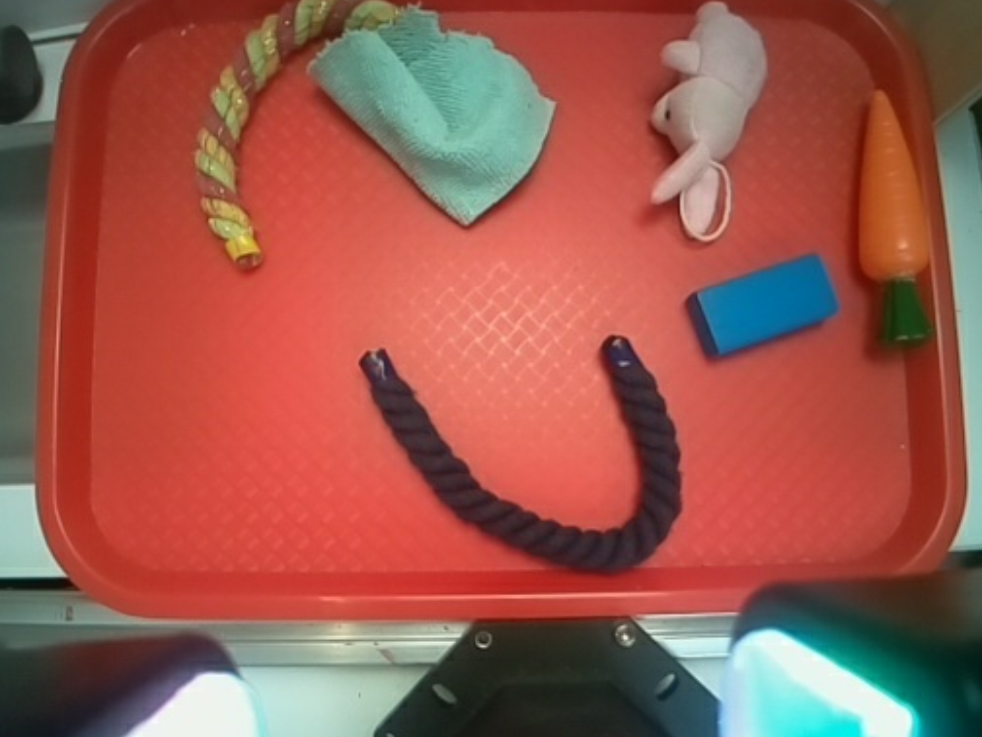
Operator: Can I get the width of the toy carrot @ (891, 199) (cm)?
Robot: The toy carrot @ (891, 199): about 2.9cm.
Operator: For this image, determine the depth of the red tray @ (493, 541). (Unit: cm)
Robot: Estimated at 28.4cm.
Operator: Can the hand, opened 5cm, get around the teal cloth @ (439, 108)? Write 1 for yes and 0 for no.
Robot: 0
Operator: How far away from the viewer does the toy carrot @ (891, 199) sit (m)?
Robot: Close to 0.280m.
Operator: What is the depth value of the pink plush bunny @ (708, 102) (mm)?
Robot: 272mm.
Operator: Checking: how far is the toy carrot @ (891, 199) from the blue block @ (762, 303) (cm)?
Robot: Estimated: 7.7cm.
